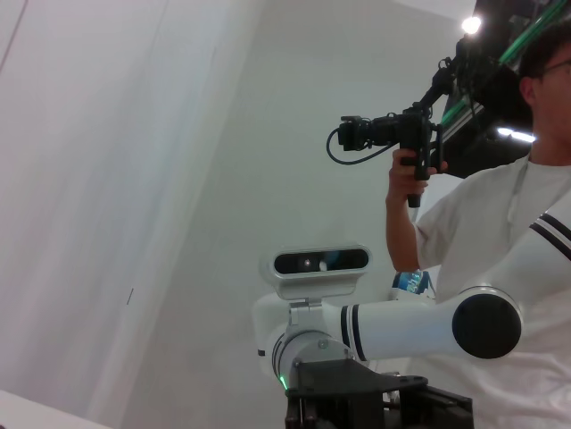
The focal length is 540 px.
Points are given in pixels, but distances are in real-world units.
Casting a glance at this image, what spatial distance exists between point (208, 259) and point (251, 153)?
0.352 m

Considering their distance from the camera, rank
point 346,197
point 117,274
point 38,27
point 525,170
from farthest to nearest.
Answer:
point 346,197, point 117,274, point 525,170, point 38,27

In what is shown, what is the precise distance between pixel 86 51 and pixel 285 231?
3.197 feet

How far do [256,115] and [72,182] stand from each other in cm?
89.5

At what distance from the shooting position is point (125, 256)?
1198 millimetres

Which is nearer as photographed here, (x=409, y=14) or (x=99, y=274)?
(x=99, y=274)

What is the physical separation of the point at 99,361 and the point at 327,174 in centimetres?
83.1

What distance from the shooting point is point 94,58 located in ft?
2.609

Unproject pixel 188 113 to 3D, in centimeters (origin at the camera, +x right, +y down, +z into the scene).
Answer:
(-21.9, -24.7, 130.2)

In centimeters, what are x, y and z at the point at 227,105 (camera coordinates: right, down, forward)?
(-15.8, -34.0, 165.0)

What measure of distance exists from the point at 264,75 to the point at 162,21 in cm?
71.4

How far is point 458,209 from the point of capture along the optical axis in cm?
102.9

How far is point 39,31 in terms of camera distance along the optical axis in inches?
25.77

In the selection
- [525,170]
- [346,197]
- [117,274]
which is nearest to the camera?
[525,170]

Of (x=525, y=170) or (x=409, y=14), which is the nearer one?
(x=525, y=170)

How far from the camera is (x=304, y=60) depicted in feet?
5.485

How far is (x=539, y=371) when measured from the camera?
88.7 cm

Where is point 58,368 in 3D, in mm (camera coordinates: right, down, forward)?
(-420, 287, 1039)

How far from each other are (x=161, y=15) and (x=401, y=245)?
613mm

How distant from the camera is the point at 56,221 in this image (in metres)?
0.842

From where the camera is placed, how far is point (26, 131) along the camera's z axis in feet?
2.269

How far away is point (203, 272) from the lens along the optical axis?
166.0 centimetres

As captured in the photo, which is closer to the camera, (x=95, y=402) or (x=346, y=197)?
(x=95, y=402)
